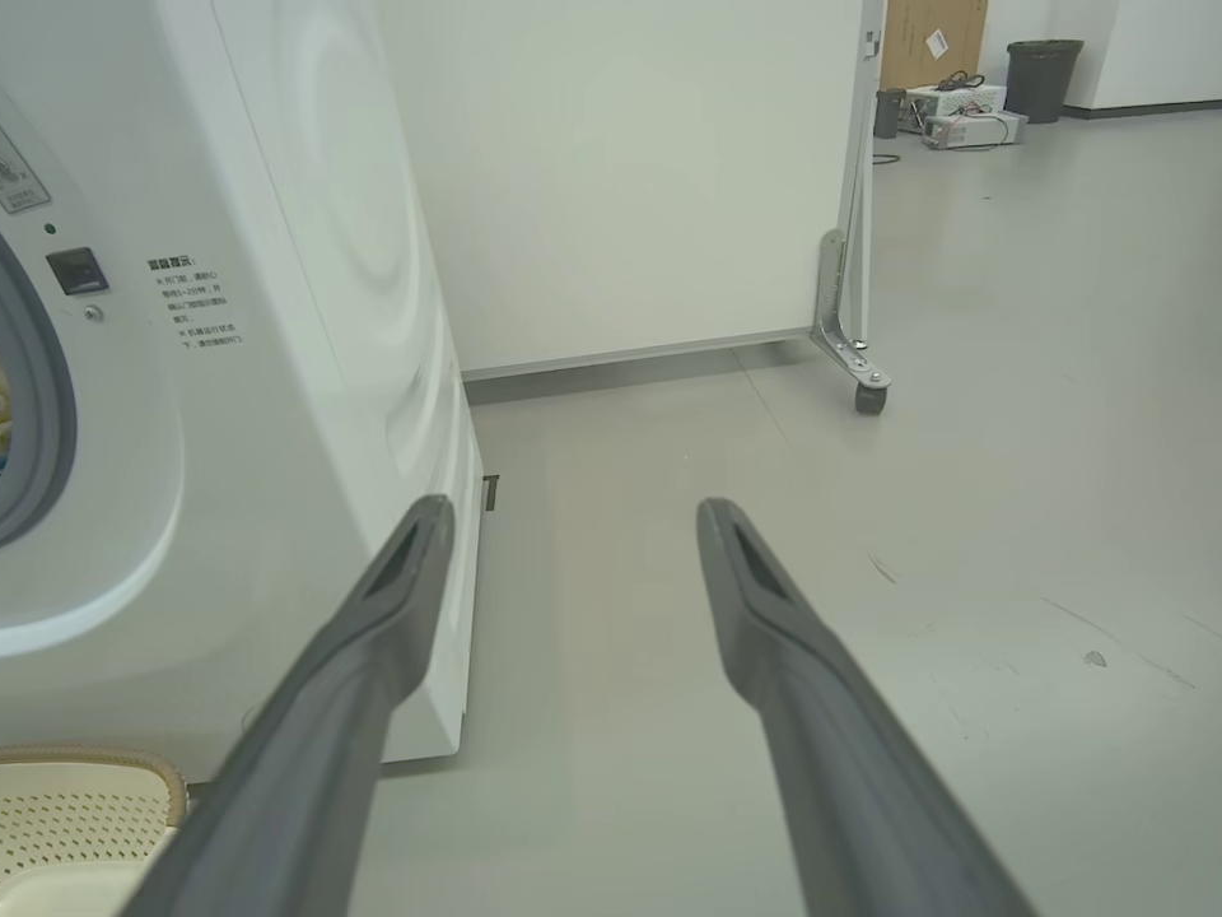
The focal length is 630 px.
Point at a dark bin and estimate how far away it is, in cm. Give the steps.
Location: (1040, 59)
Endpoints: (1007, 79), (1069, 82)
Span in the image = sqrt((1069 - 1007)^2 + (82 - 79)^2) = 62 px
Real span ≈ 22.4 cm
Distance = focal length * real span / span in the image = 630 * 22.4 / 62 = 227.6 cm
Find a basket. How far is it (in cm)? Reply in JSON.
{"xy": [10, 832], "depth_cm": 46.1}
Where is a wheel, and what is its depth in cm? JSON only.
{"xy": [871, 396], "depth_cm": 86.8}
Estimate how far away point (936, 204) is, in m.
1.649
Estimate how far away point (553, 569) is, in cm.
70.6
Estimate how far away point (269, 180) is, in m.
0.289
